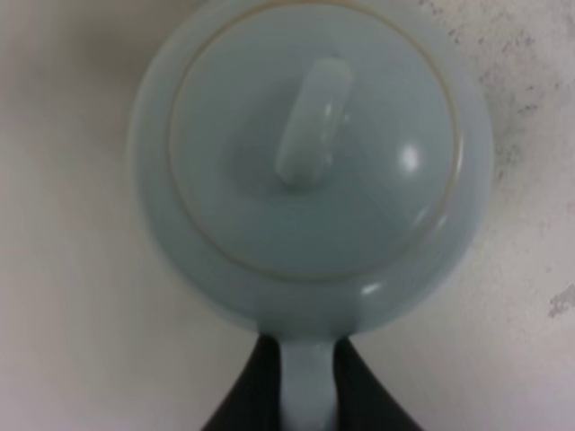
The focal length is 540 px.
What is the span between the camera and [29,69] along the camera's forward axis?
178 mm

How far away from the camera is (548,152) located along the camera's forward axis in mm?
157

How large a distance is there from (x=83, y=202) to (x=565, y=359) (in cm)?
16.2

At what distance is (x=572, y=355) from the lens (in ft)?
0.556

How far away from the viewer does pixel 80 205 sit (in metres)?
0.183

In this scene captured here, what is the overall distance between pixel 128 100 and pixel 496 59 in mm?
110

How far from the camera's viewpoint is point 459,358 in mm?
175

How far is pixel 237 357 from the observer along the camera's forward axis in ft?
0.605

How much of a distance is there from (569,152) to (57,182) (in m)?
0.159

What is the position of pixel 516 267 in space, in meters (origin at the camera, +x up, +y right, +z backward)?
(-0.017, 0.069, -0.166)

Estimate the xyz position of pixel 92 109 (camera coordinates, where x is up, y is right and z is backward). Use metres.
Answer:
(0.033, -0.062, -0.176)

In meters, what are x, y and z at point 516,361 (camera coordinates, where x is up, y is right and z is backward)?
(-0.047, 0.072, -0.172)

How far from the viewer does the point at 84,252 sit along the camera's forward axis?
18.7cm

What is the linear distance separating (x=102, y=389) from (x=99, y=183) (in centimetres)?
7.5

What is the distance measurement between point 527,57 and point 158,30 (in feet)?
0.350

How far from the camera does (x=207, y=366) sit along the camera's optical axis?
0.616ft

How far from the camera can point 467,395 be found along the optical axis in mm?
177

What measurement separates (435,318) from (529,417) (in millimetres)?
44
